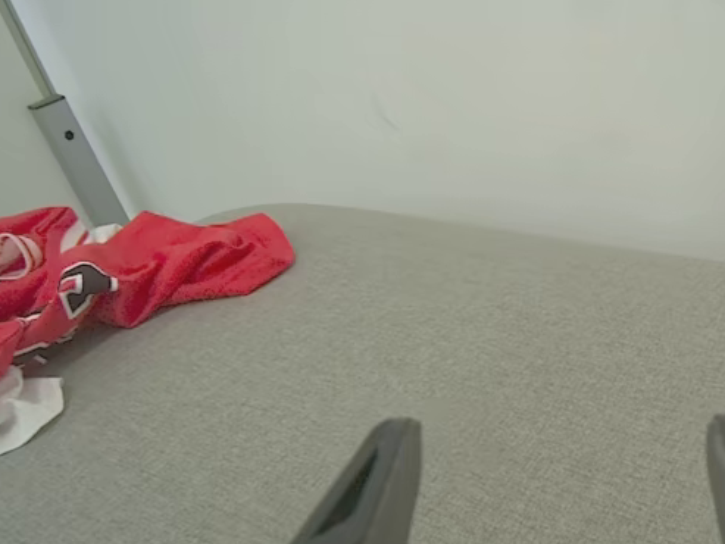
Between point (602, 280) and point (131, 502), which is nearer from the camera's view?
point (131, 502)

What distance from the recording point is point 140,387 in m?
0.411

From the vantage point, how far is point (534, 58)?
0.586m

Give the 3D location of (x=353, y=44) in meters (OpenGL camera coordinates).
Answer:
(-0.003, 0.207, -0.722)

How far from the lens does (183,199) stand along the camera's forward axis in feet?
3.511

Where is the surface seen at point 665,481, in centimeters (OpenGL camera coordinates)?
(10.7, -7.6, -24.2)

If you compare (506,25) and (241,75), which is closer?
(506,25)

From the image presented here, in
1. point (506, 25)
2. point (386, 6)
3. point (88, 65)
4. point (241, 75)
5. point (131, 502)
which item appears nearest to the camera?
point (131, 502)

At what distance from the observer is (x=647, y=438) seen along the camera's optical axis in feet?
0.863

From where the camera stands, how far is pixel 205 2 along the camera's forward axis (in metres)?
0.841

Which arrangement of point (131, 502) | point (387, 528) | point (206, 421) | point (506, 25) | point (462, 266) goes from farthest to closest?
point (506, 25) > point (462, 266) > point (206, 421) > point (131, 502) > point (387, 528)

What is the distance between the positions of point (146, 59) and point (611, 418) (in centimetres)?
81.3

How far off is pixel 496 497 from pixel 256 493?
0.100 meters

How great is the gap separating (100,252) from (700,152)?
41.3cm

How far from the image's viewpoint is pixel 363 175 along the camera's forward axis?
2.633ft

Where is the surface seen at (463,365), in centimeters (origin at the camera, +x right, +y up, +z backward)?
(4.6, -4.3, -34.3)

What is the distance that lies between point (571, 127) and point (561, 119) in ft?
0.034

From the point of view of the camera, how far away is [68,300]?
17.88 inches

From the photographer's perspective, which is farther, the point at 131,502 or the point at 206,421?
the point at 206,421

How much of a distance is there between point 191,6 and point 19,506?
0.626m

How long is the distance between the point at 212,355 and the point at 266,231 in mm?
143

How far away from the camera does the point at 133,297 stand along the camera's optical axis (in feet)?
1.572

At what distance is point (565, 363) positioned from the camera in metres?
0.321
